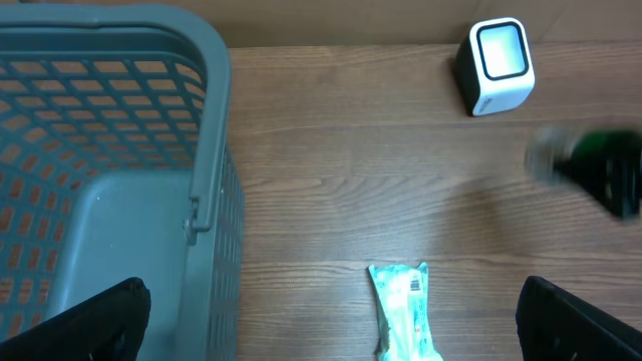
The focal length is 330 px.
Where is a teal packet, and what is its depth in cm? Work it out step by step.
Pixel: (399, 281)
Opposite edges: (377, 316), (427, 311)
Span in the image = √((427 − 377)² + (316 − 311)²) = 50 px
Actual span ≈ 6.4 cm
Distance = focal length × actual span / span in the image = 330 × 6.4 / 50 = 42.2 cm
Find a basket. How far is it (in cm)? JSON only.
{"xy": [121, 192], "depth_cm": 48.0}
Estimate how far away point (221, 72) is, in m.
0.219
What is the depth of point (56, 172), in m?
0.413
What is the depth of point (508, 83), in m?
0.482
